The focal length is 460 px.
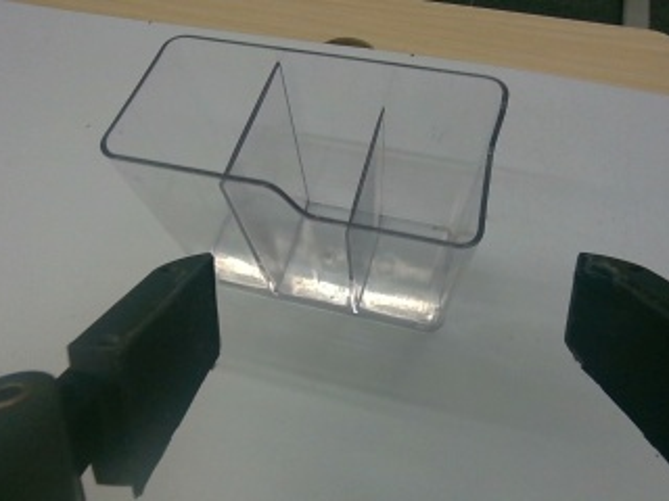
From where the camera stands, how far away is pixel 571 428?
0.19 m

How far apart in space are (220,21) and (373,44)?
5.27 inches

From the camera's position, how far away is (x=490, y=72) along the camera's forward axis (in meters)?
0.30

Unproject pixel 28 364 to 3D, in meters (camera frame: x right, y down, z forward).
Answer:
(-0.150, 0.056, 0.226)

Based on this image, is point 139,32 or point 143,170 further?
point 139,32

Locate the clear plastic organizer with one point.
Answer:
(327, 209)

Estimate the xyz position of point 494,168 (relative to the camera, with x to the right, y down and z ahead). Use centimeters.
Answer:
(9.4, -4.8, 26.3)

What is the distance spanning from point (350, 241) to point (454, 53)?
0.832 ft

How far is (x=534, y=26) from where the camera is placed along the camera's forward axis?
0.35 m

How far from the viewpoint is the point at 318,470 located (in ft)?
0.63

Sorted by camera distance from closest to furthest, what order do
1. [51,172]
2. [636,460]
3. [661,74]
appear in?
[636,460] → [51,172] → [661,74]

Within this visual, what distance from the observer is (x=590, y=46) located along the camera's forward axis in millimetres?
333

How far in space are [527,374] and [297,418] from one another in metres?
0.11

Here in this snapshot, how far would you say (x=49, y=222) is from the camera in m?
0.27

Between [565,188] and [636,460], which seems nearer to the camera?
[636,460]

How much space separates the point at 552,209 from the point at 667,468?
13.1 centimetres

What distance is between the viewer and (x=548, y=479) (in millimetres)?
185

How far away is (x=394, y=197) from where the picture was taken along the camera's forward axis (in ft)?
0.77
